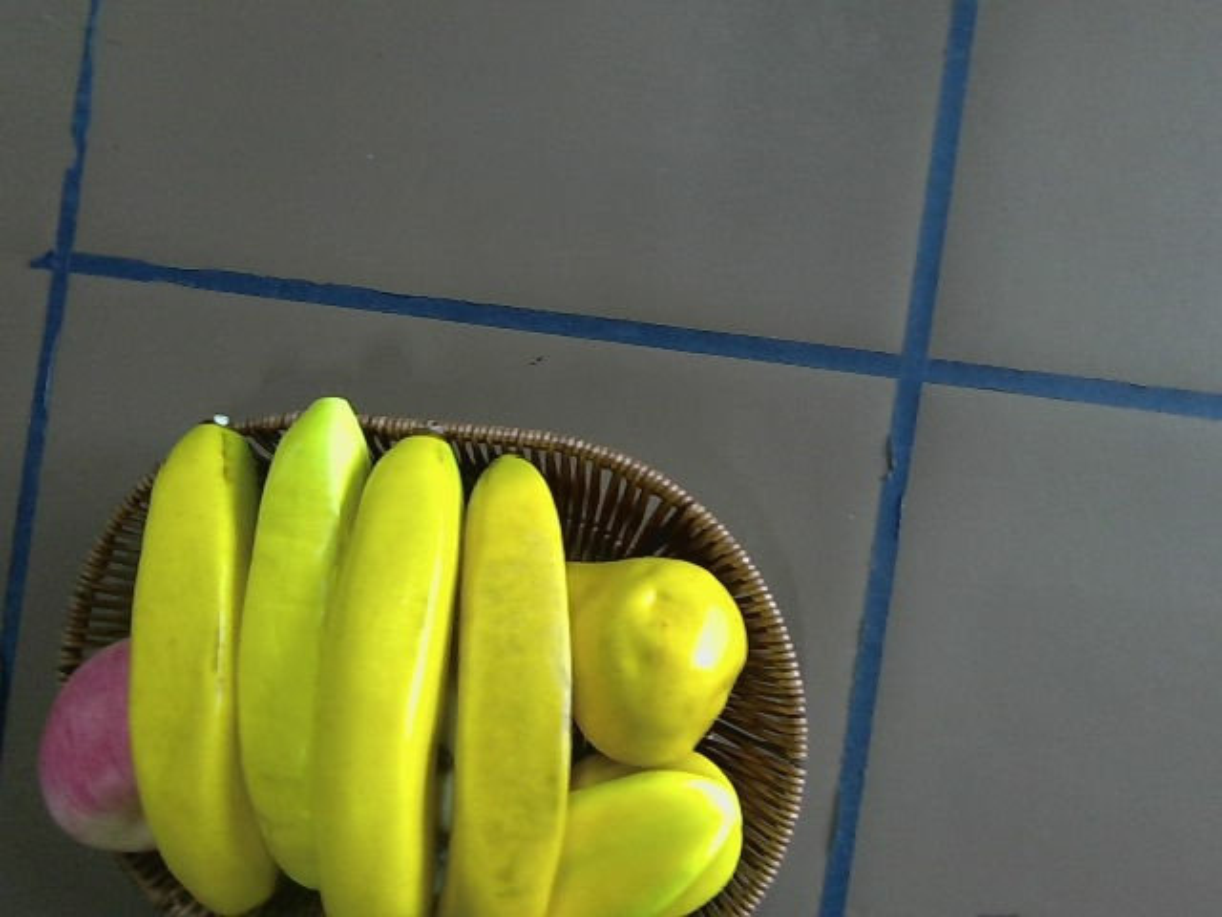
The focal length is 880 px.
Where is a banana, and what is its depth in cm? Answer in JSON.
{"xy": [516, 679], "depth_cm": 29.2}
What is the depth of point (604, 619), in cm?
30.9
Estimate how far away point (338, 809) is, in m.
0.284
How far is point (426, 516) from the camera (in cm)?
30.8
